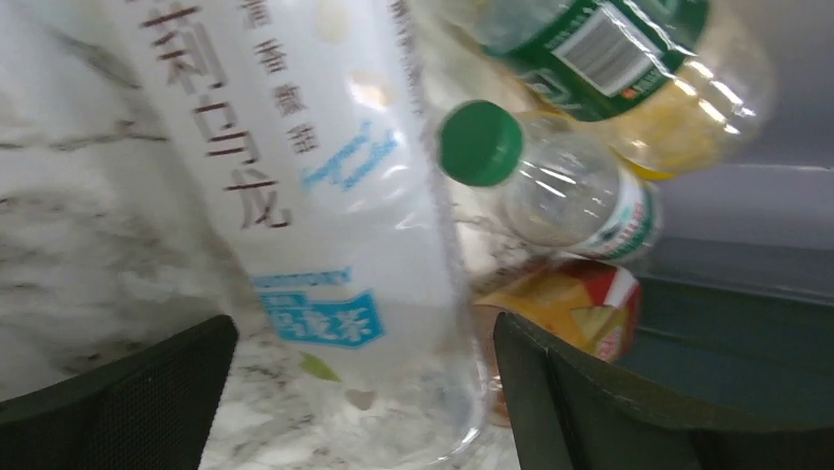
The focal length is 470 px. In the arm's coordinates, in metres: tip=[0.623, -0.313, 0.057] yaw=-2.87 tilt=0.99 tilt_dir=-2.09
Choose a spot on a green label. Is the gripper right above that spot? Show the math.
Green label: pixel (614, 47)
Where the gripper would land: (360, 321)
Gap right in the picture ≈ 0.083 m
Gap up in the picture ≈ 0.088 m
Picture right, in the arm's axes = (cos(yaw), sin(yaw)) = (cos(-2.87), sin(-2.87)) = (-0.963, -0.268)
Picture up, in the arm's axes = (-sin(yaw), cos(yaw)) = (0.268, -0.963)
Move = gap right × picture right + gap up × picture up = 0.083 × (-0.963, -0.268) + 0.088 × (0.268, -0.963) = (-0.056, -0.107) m
Target = tip + move = (0.623, -0.313) + (-0.056, -0.107) = (0.567, -0.420) m
Length of the move = √((-0.056)² + (-0.107)²) = 0.121 m
Lined up (within 0.02 m)? 0.121 ≥ 0.02, so no
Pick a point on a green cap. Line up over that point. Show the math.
Green cap: pixel (480, 137)
Where the gripper would land: (360, 321)
Gap right in the picture ≈ 0.061 m
Gap up in the picture ≈ 0.058 m
Picture right, in the arm's axes = (cos(yaw), sin(yaw)) = (cos(-2.87), sin(-2.87)) = (-0.963, -0.268)
Picture up, in the arm's axes = (-sin(yaw), cos(yaw)) = (0.268, -0.963)
Move = gap right × picture right + gap up × picture up = 0.061 × (-0.963, -0.268) + 0.058 × (0.268, -0.963) = (-0.043, -0.072) m
Target = tip + move = (0.623, -0.313) + (-0.043, -0.072) = (0.580, -0.385) m
Length of the move = √((-0.043)² + (-0.072)²) = 0.084 m
Already lined up (within 0.02 m)? 0.084 ≥ 0.02, so no
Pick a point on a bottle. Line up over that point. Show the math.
Bottle: pixel (547, 177)
Where the gripper would land: (360, 321)
Gap right in the picture ≈ 0.119 m
Gap up in the picture ≈ 0.040 m
Picture right, in the arm's axes = (cos(yaw), sin(yaw)) = (cos(-2.87), sin(-2.87)) = (-0.963, -0.268)
Picture up, in the arm's axes = (-sin(yaw), cos(yaw)) = (0.268, -0.963)
Move = gap right × picture right + gap up × picture up = 0.119 × (-0.963, -0.268) + 0.040 × (0.268, -0.963) = (-0.104, -0.070) m
Target = tip + move = (0.623, -0.313) + (-0.104, -0.070) = (0.519, -0.383) m
Length of the move = √((-0.104)² + (-0.070)²) = 0.125 m
Already lined up (within 0.02 m)? 0.125 ≥ 0.02, so no
